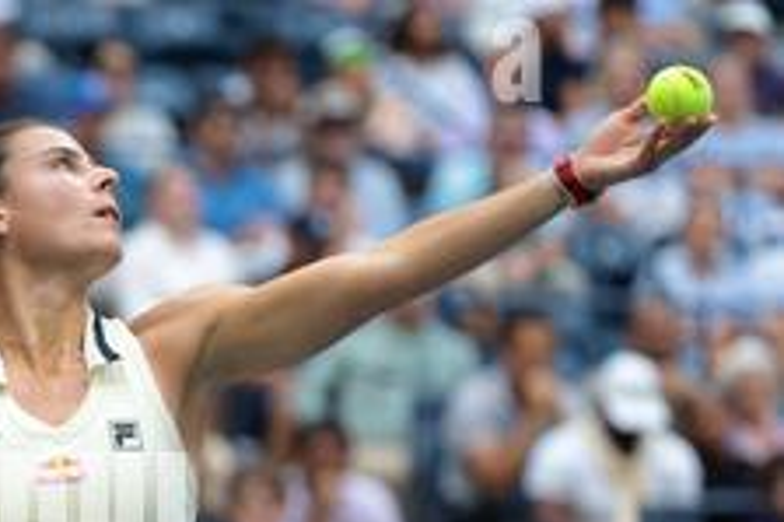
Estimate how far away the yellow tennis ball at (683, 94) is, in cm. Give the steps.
Edges: (643, 94), (714, 94)
Actual span ≈ 11.8 cm
Span in pixels = 714 − 643 = 71 px
Focal length ≈ 4070 px
Distance from the camera = focal length × actual span / span in pixels = 4070 × 11.8 / 71 = 676.4 cm
